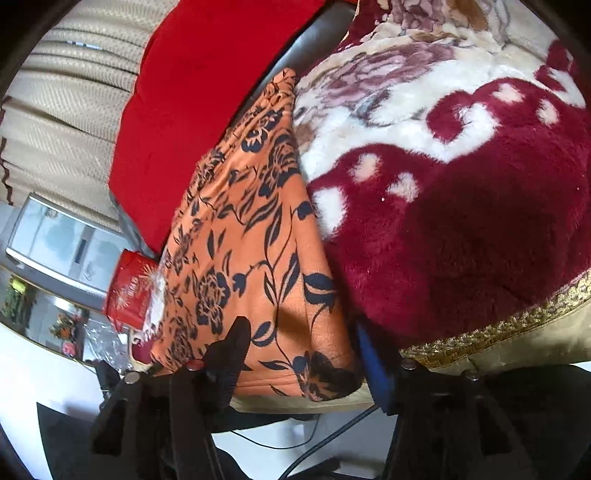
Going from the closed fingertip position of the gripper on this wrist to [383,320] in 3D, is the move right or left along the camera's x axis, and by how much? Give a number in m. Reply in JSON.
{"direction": "right", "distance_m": 0.041}

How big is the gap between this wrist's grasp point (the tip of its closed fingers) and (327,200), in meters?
0.076

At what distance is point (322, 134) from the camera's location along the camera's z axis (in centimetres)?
16.9

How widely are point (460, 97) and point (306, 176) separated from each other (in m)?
0.127

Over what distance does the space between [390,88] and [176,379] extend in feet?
0.726

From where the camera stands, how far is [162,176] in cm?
66.9

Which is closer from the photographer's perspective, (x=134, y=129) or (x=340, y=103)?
(x=340, y=103)

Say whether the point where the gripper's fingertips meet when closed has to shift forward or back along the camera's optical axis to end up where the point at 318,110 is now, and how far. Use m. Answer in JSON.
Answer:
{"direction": "forward", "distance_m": 0.062}

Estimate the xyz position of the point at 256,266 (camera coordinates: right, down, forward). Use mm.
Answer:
(-32, 6, 172)

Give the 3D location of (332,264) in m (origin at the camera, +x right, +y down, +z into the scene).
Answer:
(0.019, 0.003, 0.130)

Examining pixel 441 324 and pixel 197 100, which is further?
pixel 197 100

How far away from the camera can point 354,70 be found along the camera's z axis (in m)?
0.181

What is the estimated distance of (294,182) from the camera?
0.505 feet

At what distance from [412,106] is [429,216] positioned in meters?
0.083

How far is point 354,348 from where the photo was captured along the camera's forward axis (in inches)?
3.83

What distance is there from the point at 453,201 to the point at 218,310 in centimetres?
20.5

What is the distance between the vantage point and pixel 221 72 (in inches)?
15.82

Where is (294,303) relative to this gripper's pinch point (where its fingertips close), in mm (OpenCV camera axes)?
(-4, -10, 5)

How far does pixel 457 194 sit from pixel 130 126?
98.0 centimetres

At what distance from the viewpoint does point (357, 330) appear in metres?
0.097

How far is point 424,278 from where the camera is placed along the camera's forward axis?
0.309 feet

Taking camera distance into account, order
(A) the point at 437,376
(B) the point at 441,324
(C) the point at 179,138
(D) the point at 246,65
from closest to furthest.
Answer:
(A) the point at 437,376 < (B) the point at 441,324 < (D) the point at 246,65 < (C) the point at 179,138

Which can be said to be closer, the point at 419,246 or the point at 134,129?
the point at 419,246

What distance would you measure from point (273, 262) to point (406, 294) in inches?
3.56

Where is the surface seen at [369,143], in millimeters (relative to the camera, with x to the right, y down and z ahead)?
(45, -74, 129)

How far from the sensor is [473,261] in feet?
0.253

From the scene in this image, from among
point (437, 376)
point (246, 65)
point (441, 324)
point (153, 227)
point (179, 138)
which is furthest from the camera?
point (153, 227)
